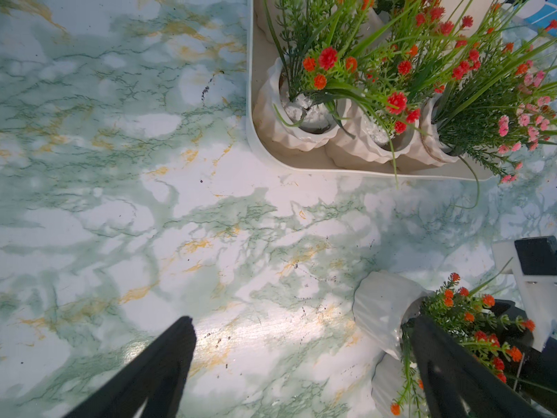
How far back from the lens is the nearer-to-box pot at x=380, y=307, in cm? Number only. 28.3
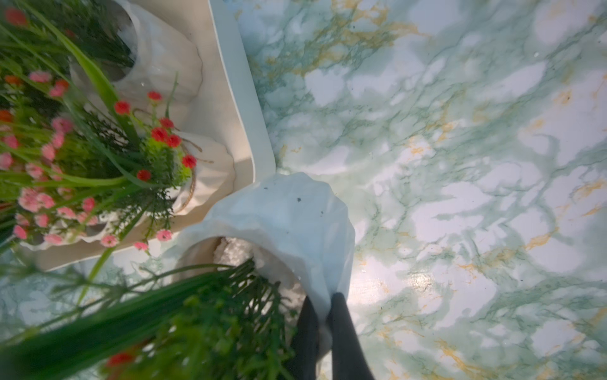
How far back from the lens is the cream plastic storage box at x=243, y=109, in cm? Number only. 20.5
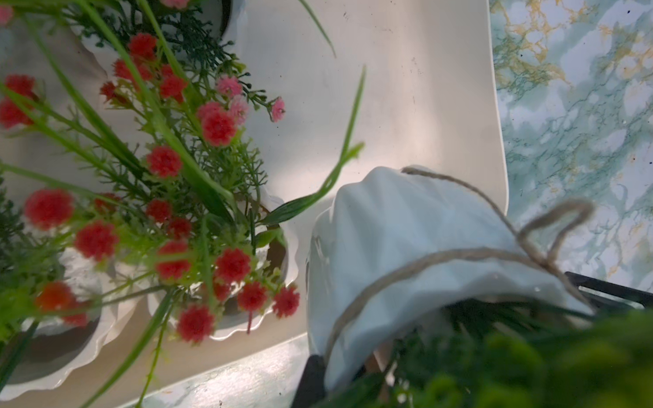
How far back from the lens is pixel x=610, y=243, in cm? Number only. 39.9
